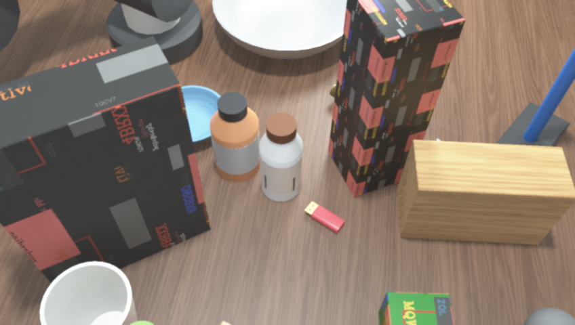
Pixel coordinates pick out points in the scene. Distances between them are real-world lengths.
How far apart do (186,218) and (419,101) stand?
251 millimetres

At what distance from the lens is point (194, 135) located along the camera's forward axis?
64.4cm

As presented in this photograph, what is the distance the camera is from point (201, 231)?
1.856ft

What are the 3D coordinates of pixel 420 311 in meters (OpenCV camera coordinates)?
(0.116, 0.130, 0.471)

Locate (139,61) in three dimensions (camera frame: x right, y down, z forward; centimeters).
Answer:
(-11.2, -7.6, 40.9)

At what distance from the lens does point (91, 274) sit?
467 millimetres

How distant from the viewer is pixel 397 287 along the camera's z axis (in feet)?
1.77

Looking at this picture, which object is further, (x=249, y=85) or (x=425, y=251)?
(x=249, y=85)

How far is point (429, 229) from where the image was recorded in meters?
0.56

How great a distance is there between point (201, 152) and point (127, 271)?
0.16 metres

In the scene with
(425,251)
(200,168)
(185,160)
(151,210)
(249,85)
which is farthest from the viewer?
(249,85)

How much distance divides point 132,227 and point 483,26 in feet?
1.85

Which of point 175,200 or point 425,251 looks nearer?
point 175,200

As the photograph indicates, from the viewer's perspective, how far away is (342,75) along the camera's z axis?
52.4 centimetres

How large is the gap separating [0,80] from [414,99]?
530 millimetres

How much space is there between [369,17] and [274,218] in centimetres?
24.5

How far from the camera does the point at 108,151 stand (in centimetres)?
41.1

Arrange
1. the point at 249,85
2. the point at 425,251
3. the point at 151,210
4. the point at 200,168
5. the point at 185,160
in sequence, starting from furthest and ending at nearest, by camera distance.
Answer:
1. the point at 249,85
2. the point at 200,168
3. the point at 425,251
4. the point at 151,210
5. the point at 185,160

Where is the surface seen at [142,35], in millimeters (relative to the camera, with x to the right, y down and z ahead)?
(-188, -165, 700)

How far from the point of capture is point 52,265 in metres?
0.48

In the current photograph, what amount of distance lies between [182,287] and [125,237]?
3.01 inches

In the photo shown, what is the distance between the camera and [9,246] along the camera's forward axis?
1.832ft
